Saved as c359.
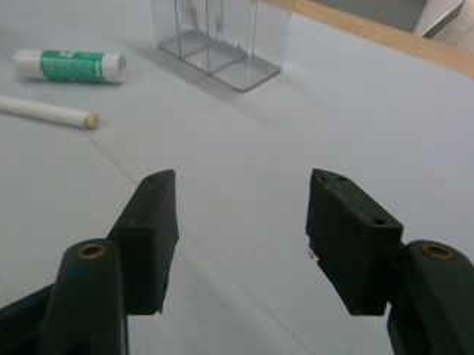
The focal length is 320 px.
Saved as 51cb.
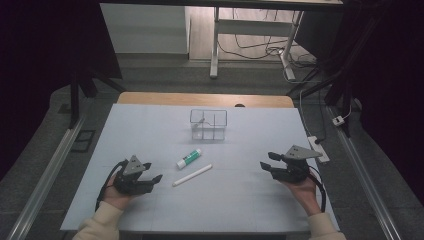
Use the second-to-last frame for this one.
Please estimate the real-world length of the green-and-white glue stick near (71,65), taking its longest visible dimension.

0.100 m.

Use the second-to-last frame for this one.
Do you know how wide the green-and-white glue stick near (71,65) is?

0.025 m.

